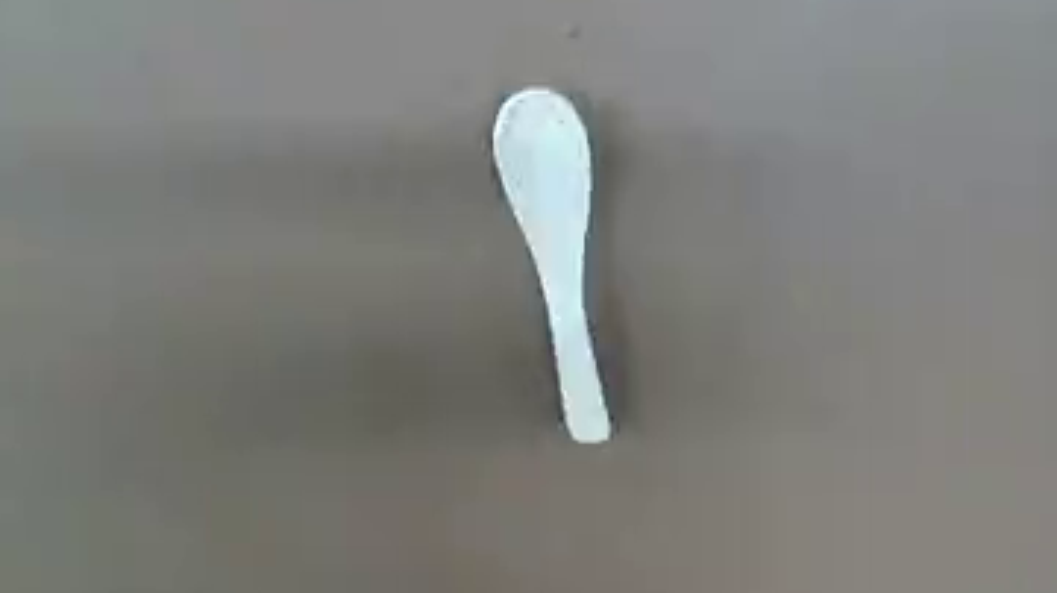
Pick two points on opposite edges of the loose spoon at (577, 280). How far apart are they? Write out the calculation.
True size ≈ 13.0 cm
Edge pixels: (525, 89), (610, 397)
Size in pixels = √((610 - 525)² + (397 - 89)²) = 320 px
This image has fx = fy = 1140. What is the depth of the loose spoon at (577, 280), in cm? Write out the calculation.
Depth = focal length × true size / size in pixels = 1140 × 13.0 / 320 = 46.3 cm
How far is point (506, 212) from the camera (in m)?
0.454
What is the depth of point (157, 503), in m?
0.480
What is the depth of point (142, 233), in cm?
46.0
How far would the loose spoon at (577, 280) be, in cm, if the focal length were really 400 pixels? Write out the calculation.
Depth = focal length × true size / size in pixels = 400 × 13.0 / 320 = 16.2 cm
